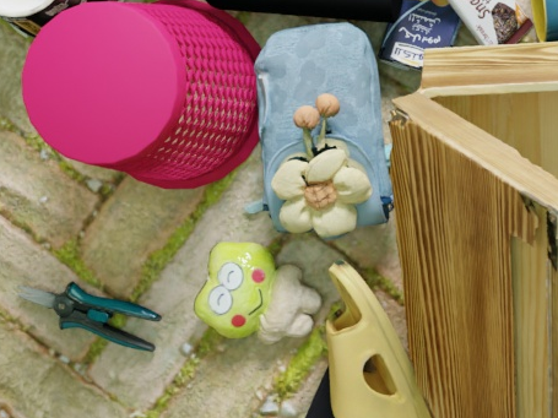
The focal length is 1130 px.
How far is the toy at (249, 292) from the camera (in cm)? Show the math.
Edge pixels: (194, 300), (321, 300)
Real size parallel to the image plane ≈ 11.9 cm
Size in pixels = 321 − 194 = 127 px
Distance from the camera = focal length × real size ÷ size in pixels = 1130 × 11.9 ÷ 127 = 105.9 cm
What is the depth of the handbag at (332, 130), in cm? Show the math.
Edge pixels: (319, 23), (328, 238)
Real size parallel to the image plane ≈ 19.1 cm
Size in pixels = √((328 − 319)² + (238 − 23)²) = 215 px
Distance from the camera = focal length × real size ÷ size in pixels = 1130 × 19.1 ÷ 215 = 100.4 cm
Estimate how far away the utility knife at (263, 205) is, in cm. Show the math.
Edge pixels: (245, 205), (390, 150)
Real size parallel to the image plane ≈ 14.6 cm
Size in pixels = √((390 − 245)² + (205 − 150)²) = 155 px
Distance from the camera = focal length × real size ÷ size in pixels = 1130 × 14.6 ÷ 155 = 106.4 cm
